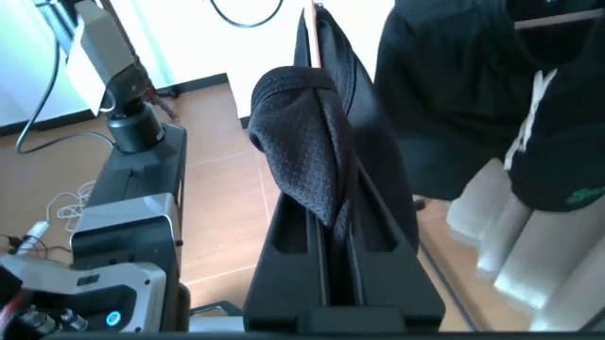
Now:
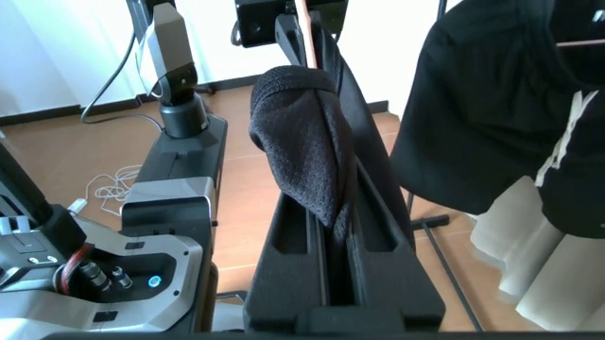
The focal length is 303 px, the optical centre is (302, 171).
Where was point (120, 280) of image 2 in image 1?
[72, 323]
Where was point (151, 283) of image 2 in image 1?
[110, 321]
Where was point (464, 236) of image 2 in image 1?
[440, 218]
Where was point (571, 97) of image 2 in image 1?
[532, 78]
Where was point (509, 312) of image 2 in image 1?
[488, 288]
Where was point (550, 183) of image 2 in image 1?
[518, 166]
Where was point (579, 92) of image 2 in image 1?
[540, 71]
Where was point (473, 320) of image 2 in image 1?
[455, 301]
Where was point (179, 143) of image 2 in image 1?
[133, 158]
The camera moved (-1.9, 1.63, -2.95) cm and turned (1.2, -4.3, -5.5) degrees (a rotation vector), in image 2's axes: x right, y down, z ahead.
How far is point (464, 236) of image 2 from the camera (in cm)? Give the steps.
Same point in image 1: (440, 218)
Lens distortion: small
With the camera's turn undone = (440, 218) rotated by (-1.2, 4.3, 5.5) degrees = (463, 241)
Shift in y = 241 - 236 = 5 px, too small to triangulate
Estimated depth: about 133.6 cm
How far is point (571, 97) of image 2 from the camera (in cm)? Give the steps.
Same point in image 1: (532, 78)
Lens distortion: small
With the camera's turn undone = (532, 78) rotated by (-1.2, 4.3, 5.5) degrees = (577, 104)
Shift in y = 104 - 97 = 7 px, too small to triangulate
Estimated depth: about 43.0 cm
